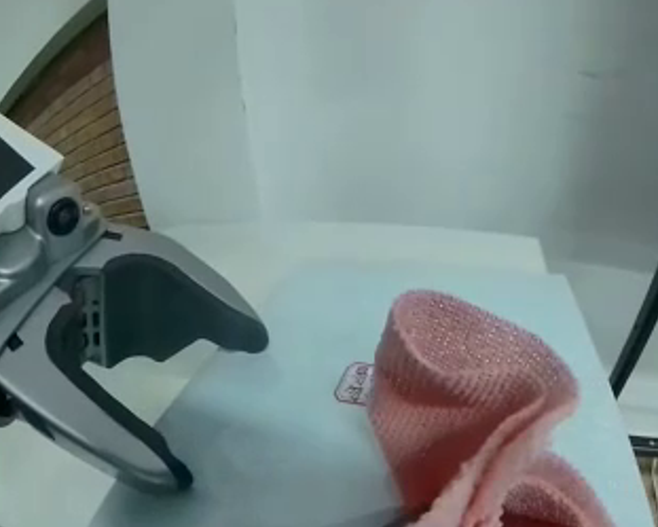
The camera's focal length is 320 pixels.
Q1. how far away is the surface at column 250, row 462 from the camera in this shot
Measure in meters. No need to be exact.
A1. 0.13 meters

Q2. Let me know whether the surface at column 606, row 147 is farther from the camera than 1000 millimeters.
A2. no

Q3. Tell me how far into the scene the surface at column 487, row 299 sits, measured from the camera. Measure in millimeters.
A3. 206 millimeters

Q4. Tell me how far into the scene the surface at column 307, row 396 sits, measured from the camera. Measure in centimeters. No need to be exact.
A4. 16 centimeters

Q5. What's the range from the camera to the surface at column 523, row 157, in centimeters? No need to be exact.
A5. 55 centimeters

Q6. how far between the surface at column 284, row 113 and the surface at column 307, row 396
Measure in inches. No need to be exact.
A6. 28 inches

